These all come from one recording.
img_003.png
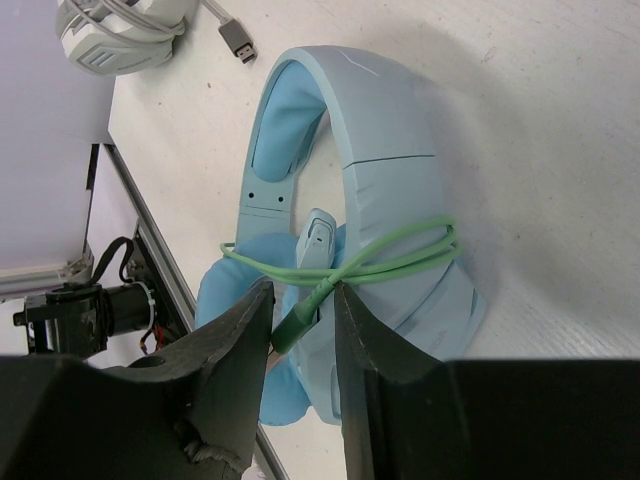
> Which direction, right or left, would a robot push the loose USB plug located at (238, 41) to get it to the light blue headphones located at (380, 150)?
Right.
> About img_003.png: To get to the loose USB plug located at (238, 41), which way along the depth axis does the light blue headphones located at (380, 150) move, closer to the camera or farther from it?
Farther.
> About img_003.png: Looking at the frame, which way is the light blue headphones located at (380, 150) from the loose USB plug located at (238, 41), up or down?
Down.
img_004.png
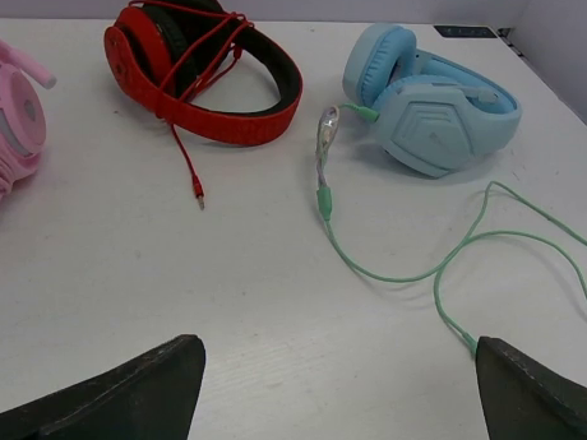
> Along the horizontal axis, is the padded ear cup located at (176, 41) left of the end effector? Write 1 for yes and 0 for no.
1
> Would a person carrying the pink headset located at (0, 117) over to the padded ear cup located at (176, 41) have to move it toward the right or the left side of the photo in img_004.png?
Right.
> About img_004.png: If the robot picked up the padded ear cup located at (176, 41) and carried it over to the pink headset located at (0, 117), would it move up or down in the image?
Down.
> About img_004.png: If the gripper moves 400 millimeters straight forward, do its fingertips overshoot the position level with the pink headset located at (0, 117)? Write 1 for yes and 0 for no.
1
